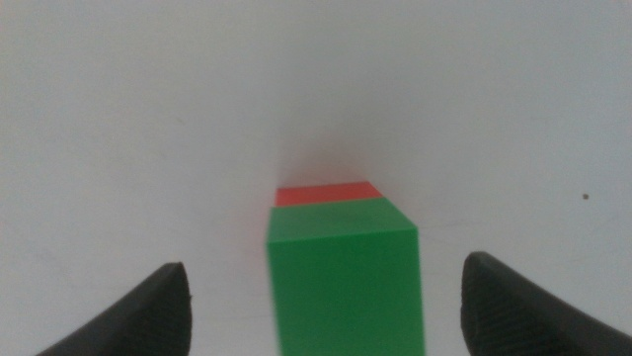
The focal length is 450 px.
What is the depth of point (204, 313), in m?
0.220
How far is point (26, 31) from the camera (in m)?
0.195
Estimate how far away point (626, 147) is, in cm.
22.4
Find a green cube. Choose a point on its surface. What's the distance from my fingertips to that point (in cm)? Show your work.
Where the fingertips would meet: pixel (330, 294), depth ≈ 11.9 cm
Green cube: pixel (343, 251), depth ≈ 13.6 cm
Forward = object depth - fingertip depth = 13.6 - 11.9 = 1.7 cm
Right of the fingertips ≈ 0.4 cm
Down from the fingertips ≈ -0.9 cm
Straight-line distance = √(forward² + right² + down²) = √(1.7² + 0.4² + (-0.9)²) = 2.0 cm
